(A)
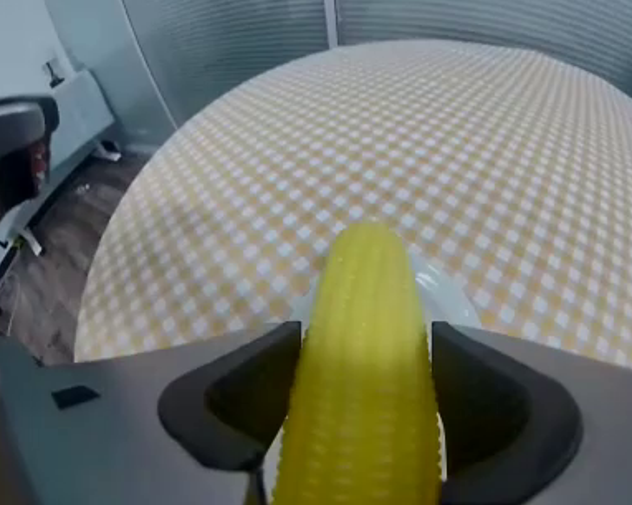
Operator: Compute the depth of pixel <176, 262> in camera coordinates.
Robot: Approx. 8.5 inches
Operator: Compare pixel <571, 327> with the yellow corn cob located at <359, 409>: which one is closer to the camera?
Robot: The yellow corn cob located at <359, 409>
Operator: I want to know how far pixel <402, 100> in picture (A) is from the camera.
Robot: Approx. 11.2 inches
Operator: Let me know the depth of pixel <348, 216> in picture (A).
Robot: Approx. 8.0 inches
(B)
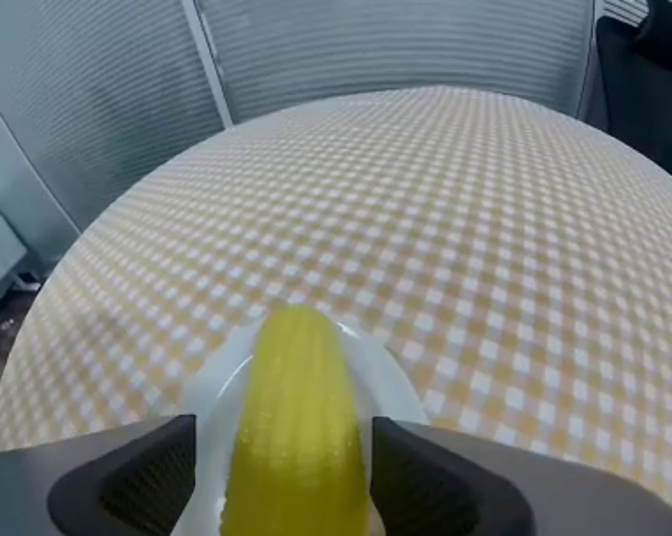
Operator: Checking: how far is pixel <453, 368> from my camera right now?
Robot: Approx. 5.3 inches
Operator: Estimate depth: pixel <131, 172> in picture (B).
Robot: Approx. 32.7 inches
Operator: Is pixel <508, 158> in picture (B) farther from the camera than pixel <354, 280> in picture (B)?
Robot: Yep
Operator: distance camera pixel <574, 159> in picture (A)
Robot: Approx. 7.0 inches
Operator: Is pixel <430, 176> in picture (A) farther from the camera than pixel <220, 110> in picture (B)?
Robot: Nope
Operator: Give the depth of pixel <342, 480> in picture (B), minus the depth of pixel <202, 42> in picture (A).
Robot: -28.3 inches
